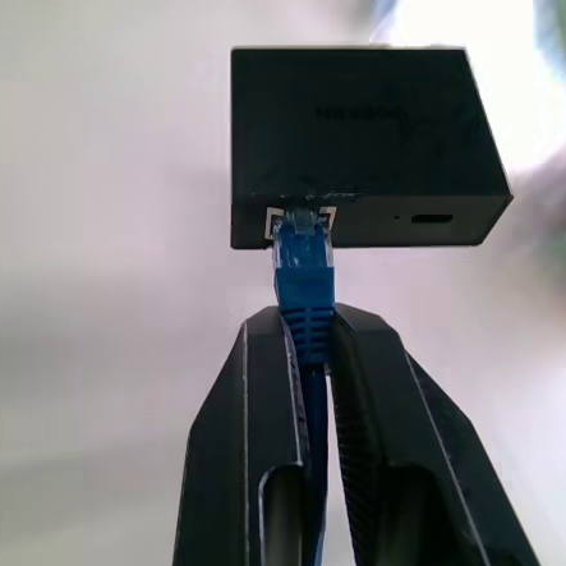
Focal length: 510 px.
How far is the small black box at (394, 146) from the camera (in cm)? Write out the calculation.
True size ≈ 5.5 cm
Edge pixels: (232, 148), (495, 145)
Size in the image = √((495 - 232)² + (148 - 145)²) = 263 px
Depth = focal length · true size / size in the image = 510 · 5.5 / 263 = 10.7 cm
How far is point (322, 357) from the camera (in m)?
0.09
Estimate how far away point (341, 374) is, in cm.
8.1
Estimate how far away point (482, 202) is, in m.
0.10
